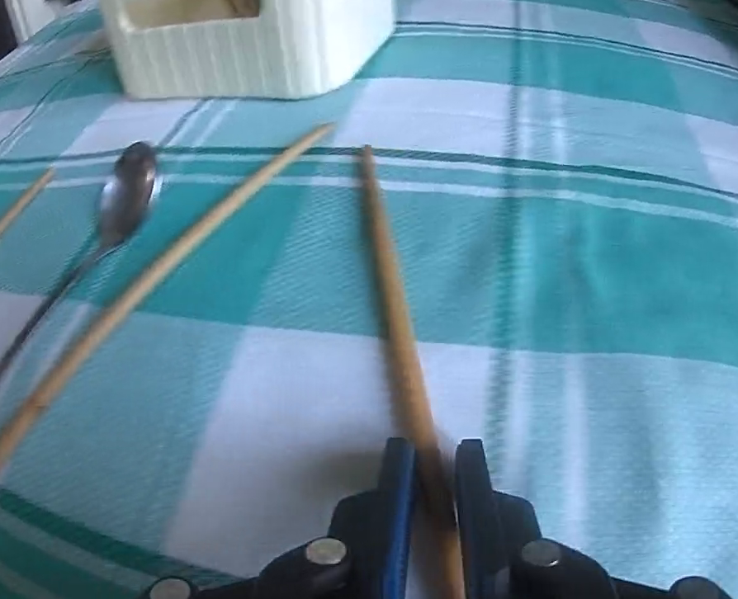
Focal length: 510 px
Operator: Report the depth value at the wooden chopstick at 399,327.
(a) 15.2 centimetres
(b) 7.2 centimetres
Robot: a
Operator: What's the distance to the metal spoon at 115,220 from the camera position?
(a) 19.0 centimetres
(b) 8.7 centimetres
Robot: a
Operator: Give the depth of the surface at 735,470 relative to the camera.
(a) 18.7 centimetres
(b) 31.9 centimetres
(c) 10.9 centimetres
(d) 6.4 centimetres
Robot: c
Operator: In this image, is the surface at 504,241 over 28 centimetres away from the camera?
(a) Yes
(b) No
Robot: b
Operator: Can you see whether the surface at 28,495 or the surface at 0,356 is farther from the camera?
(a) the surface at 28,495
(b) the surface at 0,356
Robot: b
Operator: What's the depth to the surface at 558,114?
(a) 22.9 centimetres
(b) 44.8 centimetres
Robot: a
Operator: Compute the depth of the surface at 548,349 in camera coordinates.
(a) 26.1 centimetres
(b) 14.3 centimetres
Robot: b
